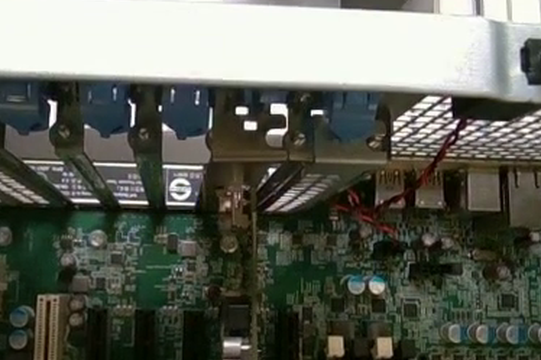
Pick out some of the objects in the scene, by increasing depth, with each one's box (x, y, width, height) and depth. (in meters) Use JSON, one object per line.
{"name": "blue plastic latch", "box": [81, 82, 49, 55], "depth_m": 0.136}
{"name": "blue plastic latch", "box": [162, 85, 49, 54], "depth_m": 0.138}
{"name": "blue plastic latch", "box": [327, 93, 52, 49], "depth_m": 0.139}
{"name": "red wire", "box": [334, 119, 135, 118], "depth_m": 0.247}
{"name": "blue silver capacitor", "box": [346, 275, 21, 21], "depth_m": 0.247}
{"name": "blue silver capacitor", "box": [440, 324, 23, 20], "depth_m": 0.248}
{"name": "blue silver capacitor", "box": [467, 324, 25, 22], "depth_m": 0.249}
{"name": "blue silver capacitor", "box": [496, 324, 25, 22], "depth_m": 0.249}

